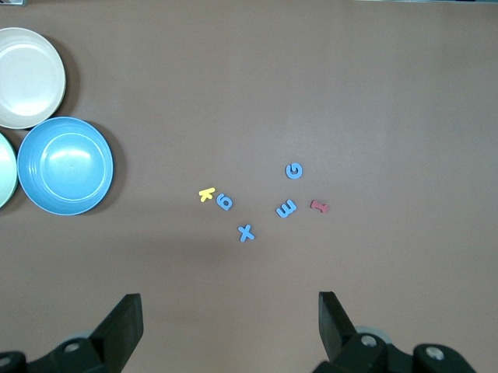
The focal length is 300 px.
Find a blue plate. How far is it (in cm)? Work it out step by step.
Location: (64, 157)
Opposite edges: (65, 117), (65, 214)
Size in pixels = 214 - 117 = 97 px
Actual size: about 19.6 cm
Distance from the camera = focal length * actual size / size in pixels = 300 * 19.6 / 97 = 60.6 cm
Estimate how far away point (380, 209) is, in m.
0.60
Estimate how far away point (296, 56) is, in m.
0.59
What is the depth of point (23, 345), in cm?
65.1
